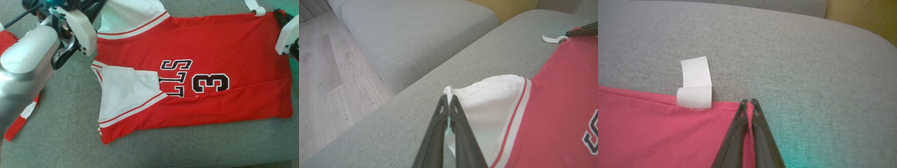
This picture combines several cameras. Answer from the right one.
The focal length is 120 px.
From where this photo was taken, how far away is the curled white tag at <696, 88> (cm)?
10.2 cm
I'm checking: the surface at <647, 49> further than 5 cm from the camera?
yes
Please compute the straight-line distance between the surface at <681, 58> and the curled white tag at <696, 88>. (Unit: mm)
43 mm
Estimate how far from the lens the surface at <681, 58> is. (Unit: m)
0.119 m
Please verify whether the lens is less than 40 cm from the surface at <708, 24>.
yes
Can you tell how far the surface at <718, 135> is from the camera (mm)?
92 mm
